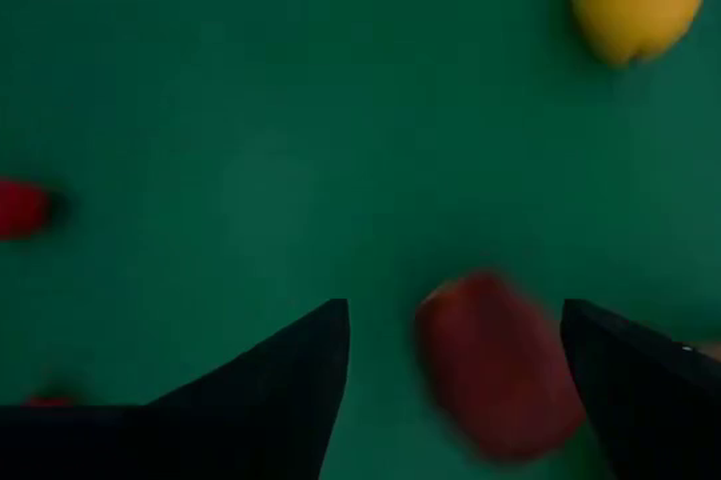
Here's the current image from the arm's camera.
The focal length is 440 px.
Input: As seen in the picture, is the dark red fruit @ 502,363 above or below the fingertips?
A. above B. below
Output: B
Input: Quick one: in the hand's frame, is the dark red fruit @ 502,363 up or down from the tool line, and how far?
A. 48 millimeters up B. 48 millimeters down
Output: B
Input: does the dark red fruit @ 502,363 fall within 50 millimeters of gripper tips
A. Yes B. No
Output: B
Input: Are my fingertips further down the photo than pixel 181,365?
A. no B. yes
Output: A
